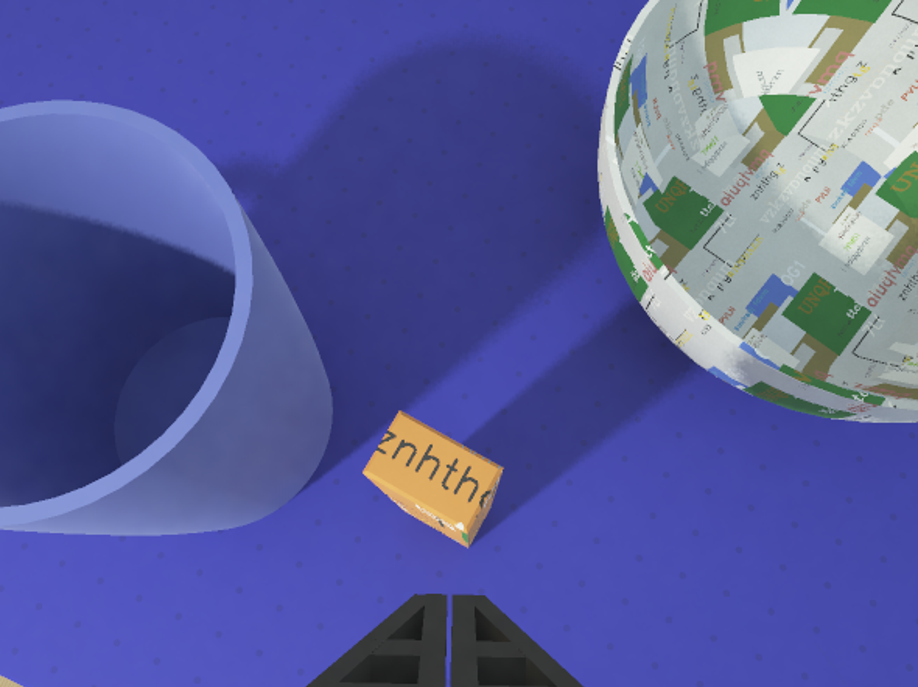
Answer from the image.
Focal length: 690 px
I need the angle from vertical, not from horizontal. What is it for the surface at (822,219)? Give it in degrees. 90°
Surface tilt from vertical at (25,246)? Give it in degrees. 2°
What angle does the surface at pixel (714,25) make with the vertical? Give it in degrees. 19°
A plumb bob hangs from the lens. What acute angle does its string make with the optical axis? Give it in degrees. 18°
